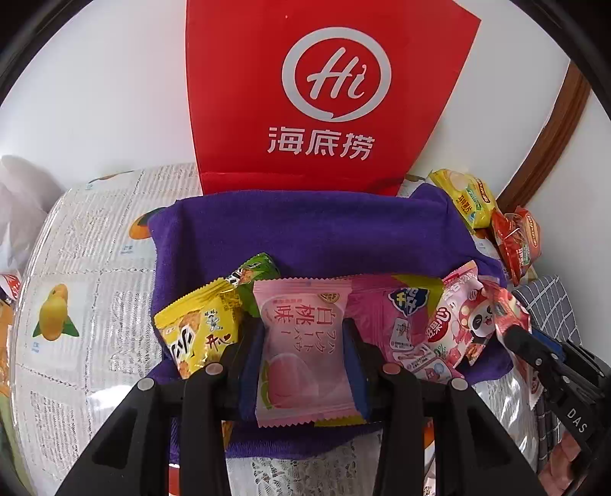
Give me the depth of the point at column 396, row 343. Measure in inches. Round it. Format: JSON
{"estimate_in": 5}
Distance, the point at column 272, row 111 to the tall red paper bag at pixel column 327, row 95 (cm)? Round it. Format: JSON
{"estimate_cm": 4}
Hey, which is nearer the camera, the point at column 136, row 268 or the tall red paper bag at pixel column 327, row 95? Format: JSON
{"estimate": "tall red paper bag at pixel column 327, row 95"}
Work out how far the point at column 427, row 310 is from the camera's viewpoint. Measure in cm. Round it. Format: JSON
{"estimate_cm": 15}
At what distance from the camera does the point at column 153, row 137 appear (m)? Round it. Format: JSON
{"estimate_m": 0.24}
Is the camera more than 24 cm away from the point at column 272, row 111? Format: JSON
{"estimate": false}
